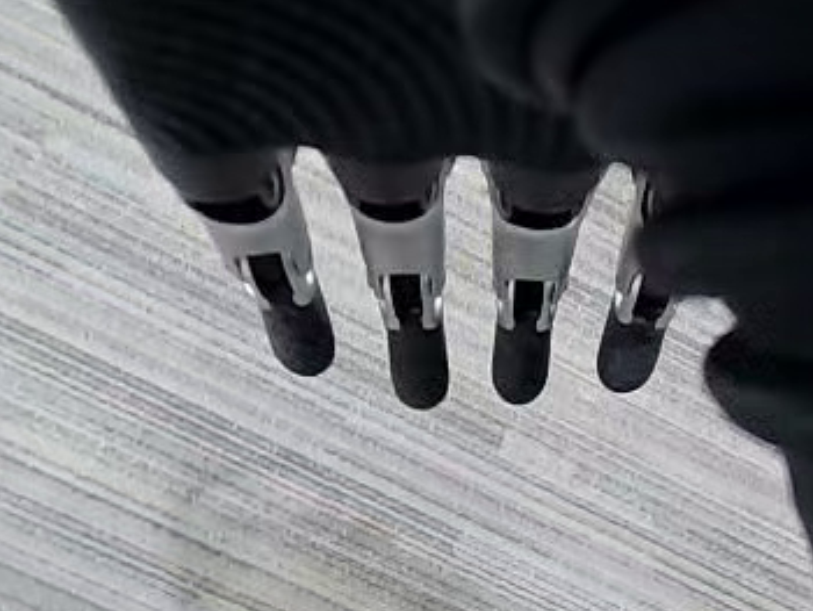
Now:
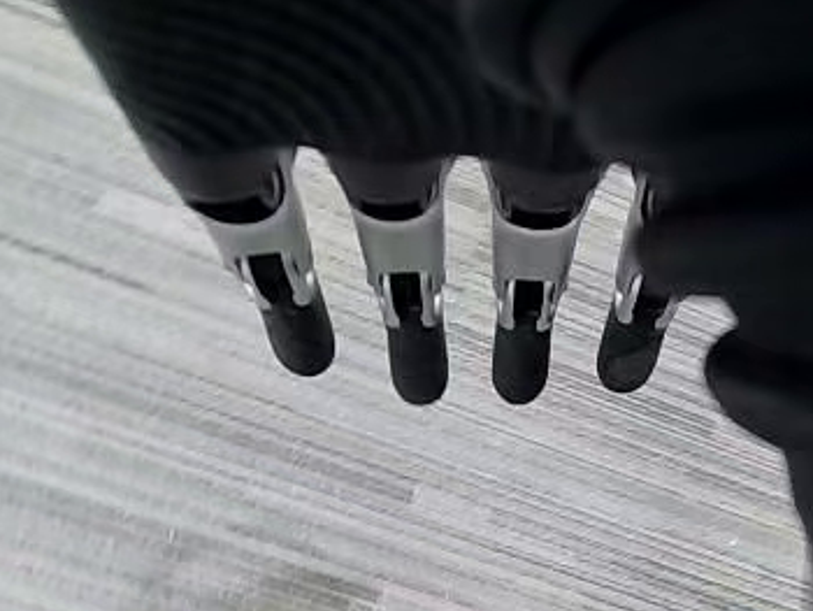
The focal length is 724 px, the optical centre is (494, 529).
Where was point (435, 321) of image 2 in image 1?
on the gripper
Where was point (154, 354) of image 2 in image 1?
hidden
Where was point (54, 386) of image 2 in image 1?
[177, 298]
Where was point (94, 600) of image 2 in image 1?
[199, 506]
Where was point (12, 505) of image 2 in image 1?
[132, 408]
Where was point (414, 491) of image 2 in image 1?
[504, 438]
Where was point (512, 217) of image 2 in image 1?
on the gripper
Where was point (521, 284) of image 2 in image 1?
on the gripper
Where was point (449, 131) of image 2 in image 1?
on the gripper
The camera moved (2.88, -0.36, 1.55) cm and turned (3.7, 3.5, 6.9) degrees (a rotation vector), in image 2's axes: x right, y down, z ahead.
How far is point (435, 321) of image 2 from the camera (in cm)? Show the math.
Match in image 1: it moves with the camera, so can't triangulate
Estimated depth ~ 18.1 cm
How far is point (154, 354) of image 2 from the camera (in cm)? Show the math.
Match in image 1: hidden, so can't triangulate
Estimated depth ~ 56.1 cm
